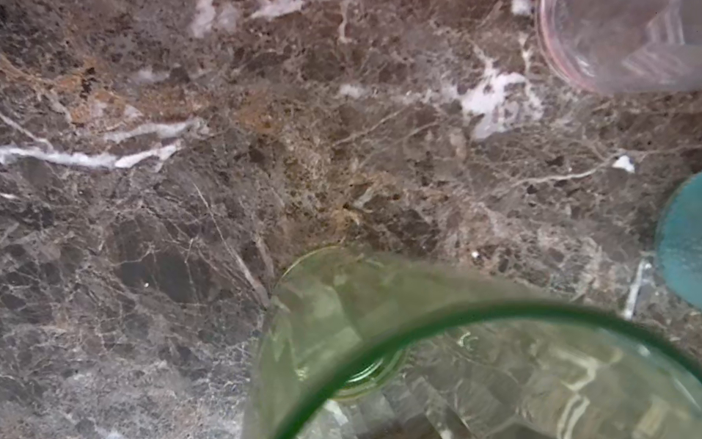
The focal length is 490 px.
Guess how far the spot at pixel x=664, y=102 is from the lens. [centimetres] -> Estimated at 23.3 centimetres.
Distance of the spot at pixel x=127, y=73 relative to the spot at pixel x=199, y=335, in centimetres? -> 10.2 centimetres
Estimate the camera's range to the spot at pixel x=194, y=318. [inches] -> Somewhere near 7.8 inches.
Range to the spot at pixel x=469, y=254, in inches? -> That's 8.7 inches.
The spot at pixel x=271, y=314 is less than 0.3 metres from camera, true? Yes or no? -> yes
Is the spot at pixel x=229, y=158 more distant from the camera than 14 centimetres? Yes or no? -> yes
